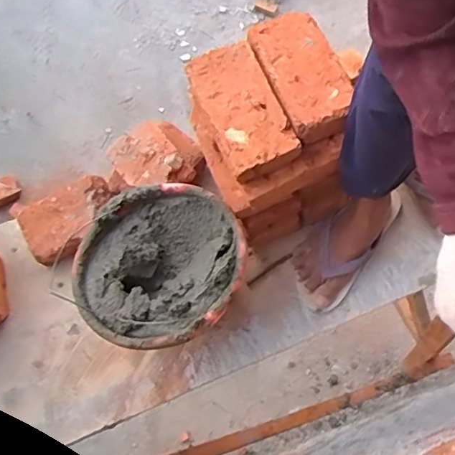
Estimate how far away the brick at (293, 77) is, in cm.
75.4
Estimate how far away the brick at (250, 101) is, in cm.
75.0
